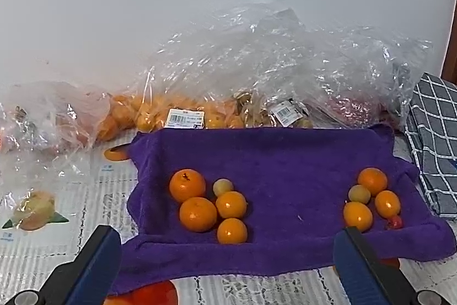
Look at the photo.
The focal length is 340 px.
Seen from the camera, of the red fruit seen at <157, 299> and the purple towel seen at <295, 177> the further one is the purple towel.
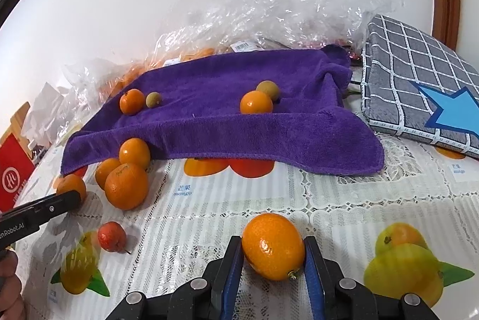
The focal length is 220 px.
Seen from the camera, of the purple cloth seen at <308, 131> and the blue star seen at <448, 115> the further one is the blue star.
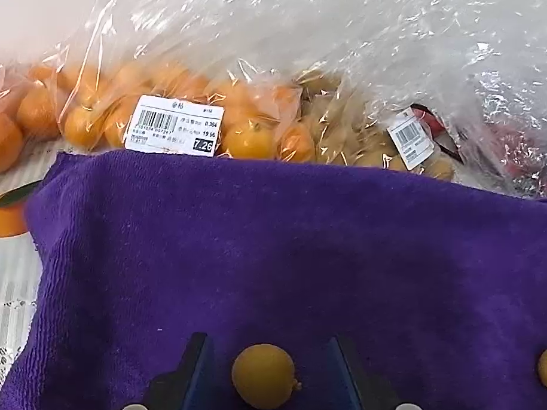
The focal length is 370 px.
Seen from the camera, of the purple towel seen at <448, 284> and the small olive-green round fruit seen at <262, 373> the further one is the purple towel.
